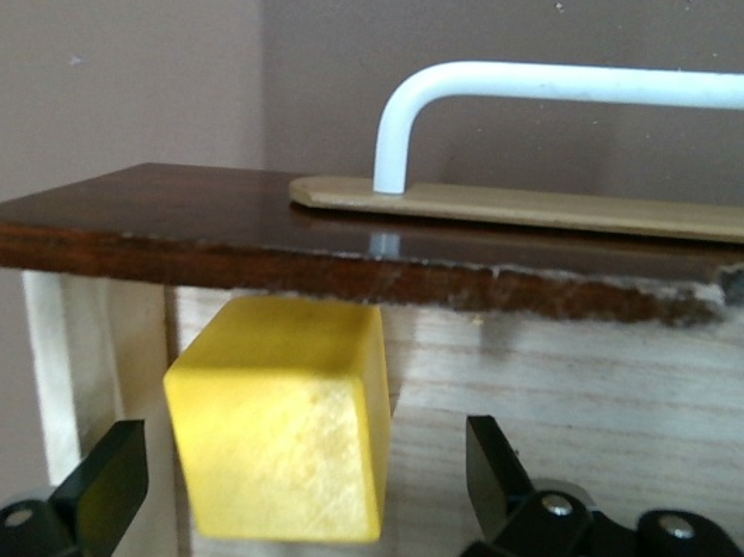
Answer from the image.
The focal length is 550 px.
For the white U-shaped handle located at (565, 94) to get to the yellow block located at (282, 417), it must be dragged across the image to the left.
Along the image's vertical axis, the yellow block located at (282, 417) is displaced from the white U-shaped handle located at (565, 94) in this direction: down.
